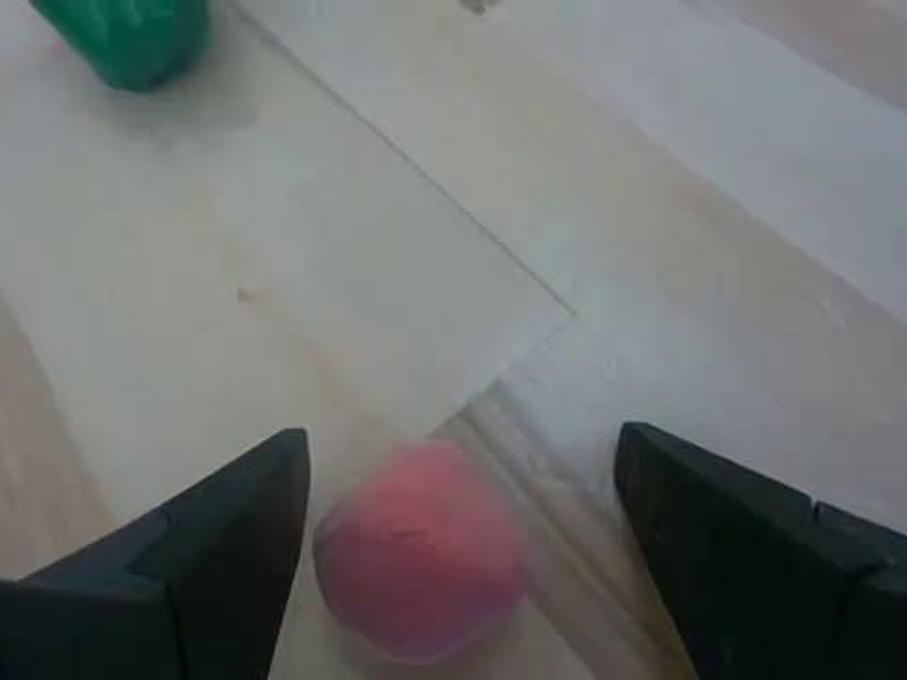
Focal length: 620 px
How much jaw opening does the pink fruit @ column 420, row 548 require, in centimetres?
3.1 cm

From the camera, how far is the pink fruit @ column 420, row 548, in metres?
0.090 m

